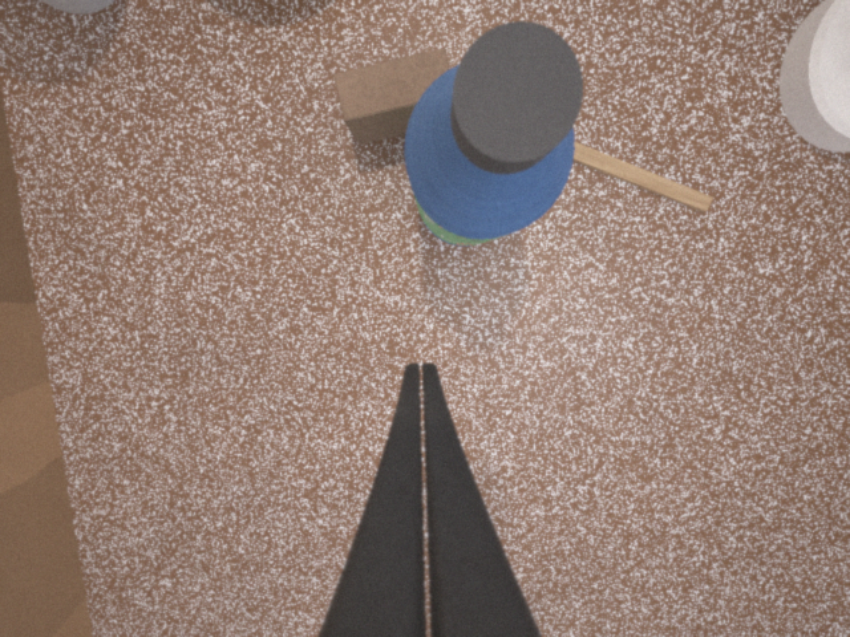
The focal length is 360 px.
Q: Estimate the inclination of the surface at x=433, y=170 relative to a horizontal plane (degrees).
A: About 60°.
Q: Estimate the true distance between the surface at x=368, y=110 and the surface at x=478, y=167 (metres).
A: About 0.112 meters.
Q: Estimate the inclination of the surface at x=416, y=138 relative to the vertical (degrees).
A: About 30°.
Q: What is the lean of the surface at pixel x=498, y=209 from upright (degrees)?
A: About 30°.
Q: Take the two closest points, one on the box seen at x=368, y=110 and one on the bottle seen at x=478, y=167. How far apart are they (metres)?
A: About 0.014 meters.
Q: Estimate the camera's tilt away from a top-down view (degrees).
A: About 10°.
